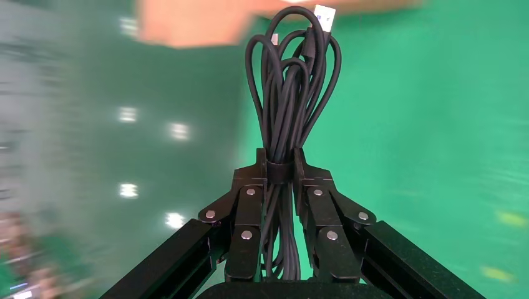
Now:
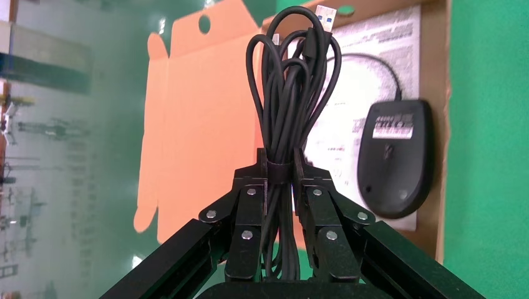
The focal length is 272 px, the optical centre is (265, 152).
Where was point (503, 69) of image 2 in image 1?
out of view
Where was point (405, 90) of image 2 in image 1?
out of view
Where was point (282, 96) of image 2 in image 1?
moved
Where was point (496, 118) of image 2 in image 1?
out of view
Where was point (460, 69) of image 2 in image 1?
out of view
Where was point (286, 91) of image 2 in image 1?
moved
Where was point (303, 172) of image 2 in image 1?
on the gripper
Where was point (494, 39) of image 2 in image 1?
out of view
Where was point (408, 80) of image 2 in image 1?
out of view
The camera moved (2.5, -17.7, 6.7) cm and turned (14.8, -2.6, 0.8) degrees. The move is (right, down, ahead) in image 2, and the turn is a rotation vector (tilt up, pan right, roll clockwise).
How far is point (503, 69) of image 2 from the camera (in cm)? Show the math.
In image 1: out of view, so can't triangulate
Depth ≈ 19.9 cm
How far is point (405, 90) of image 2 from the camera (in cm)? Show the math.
In image 1: out of view, so can't triangulate
Depth ≈ 23.6 cm
